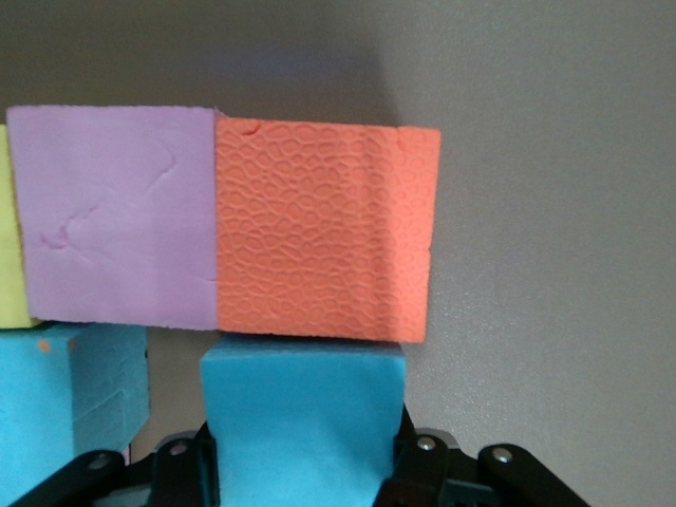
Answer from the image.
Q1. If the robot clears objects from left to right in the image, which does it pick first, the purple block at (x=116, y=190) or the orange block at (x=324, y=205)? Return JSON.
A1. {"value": "the purple block"}

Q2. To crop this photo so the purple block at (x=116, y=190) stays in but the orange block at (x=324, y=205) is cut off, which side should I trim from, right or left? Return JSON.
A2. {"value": "right"}

